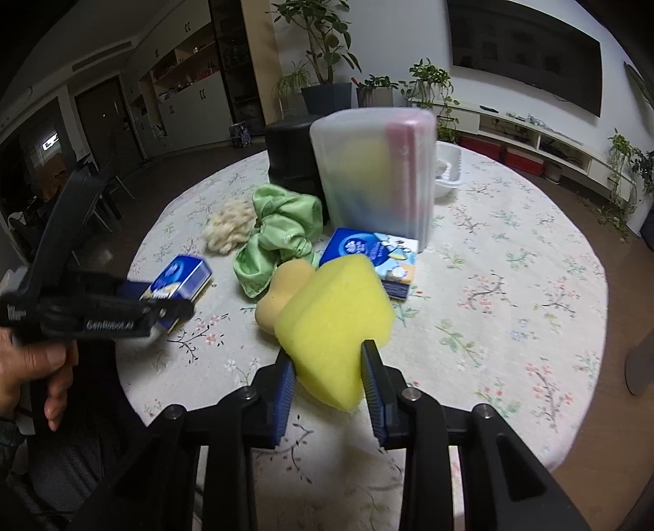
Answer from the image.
Q: Estimate depth: the spot at (x=462, y=419).
(A) 36 centimeters (B) 6 centimeters (C) 20 centimeters (D) 11 centimeters
A: B
Q: what depth is the spot at (x=379, y=423) at
(A) 7 centimeters (B) 4 centimeters (C) 2 centimeters (D) 3 centimeters
A: A
Q: Depth of the spot at (x=238, y=104) from the viewer?
(A) 312 centimeters (B) 136 centimeters (C) 206 centimeters
A: C
